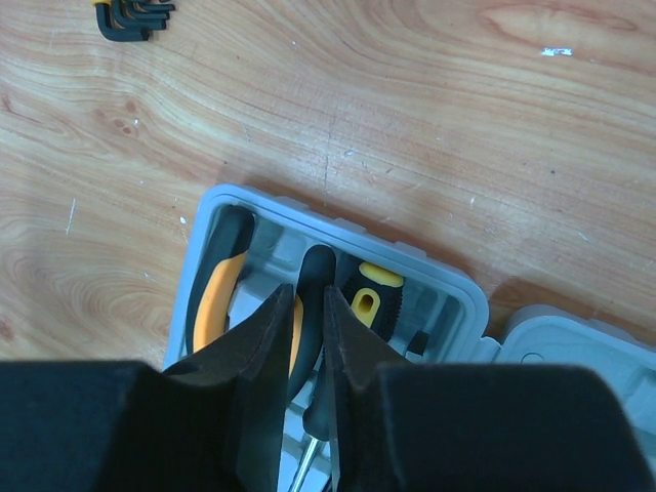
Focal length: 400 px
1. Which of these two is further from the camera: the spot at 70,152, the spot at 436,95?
the spot at 70,152
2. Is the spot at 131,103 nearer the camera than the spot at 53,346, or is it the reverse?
the spot at 131,103
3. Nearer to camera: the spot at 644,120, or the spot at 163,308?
the spot at 644,120
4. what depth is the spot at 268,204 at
around 15.3 centimeters
